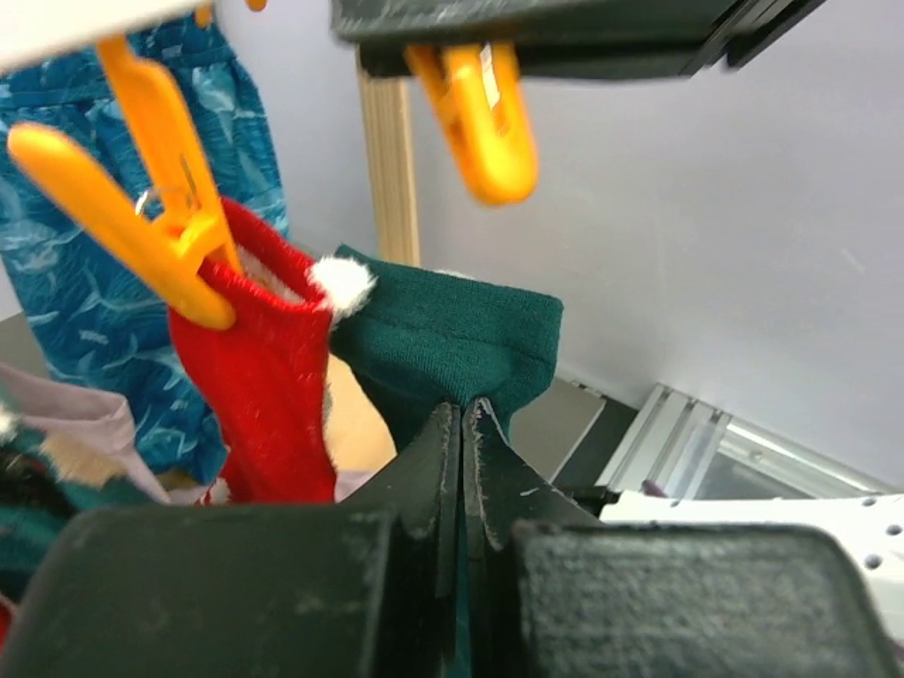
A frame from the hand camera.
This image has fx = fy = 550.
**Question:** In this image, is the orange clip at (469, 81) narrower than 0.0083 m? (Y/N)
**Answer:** N

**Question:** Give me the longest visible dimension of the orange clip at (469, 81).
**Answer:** 0.033 m

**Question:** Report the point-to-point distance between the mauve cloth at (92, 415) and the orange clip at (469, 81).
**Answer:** 0.383 m

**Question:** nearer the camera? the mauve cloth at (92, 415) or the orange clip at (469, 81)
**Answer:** The orange clip

